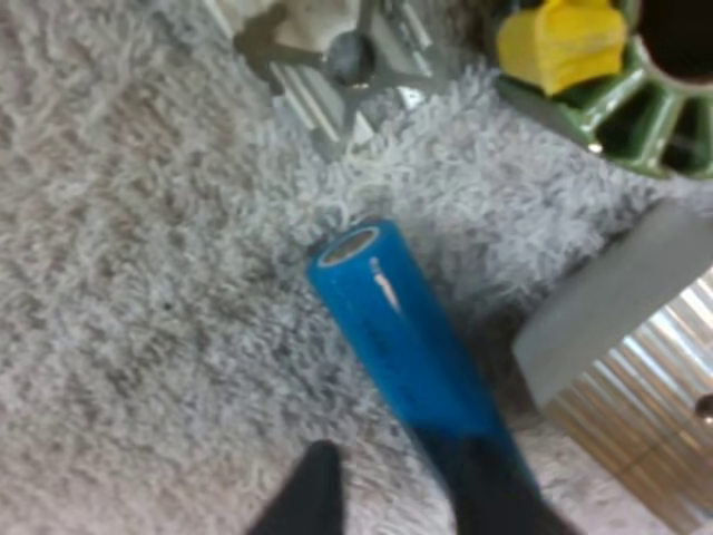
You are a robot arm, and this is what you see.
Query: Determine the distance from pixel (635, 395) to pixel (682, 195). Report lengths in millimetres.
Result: 39 millimetres
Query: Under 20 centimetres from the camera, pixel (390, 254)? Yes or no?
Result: Yes
